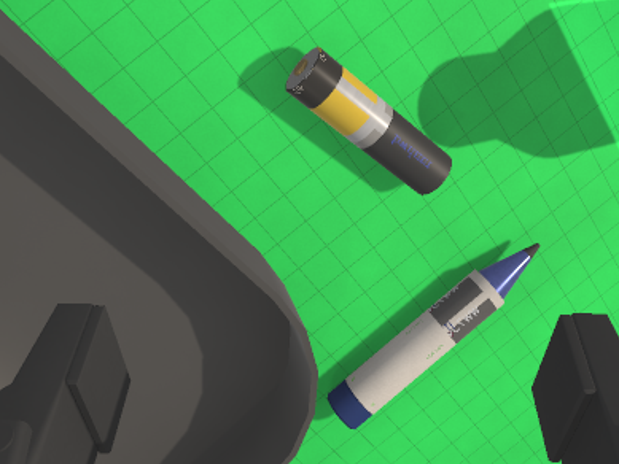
- Is the marker near x=427, y=339 more than 500 mm from where the picture was taken?
- No.
- Distance of point x=341, y=371 relative to the marker near x=427, y=339? Answer in a sentence.
- It comes to 40 mm.
- what depth is the battery near x=368, y=121 at
Tell me briefly.
- Looks like 218 mm.
- So how far is point x=241, y=339 from the battery near x=368, y=121? Answer in a sentence.
- It's about 98 mm.
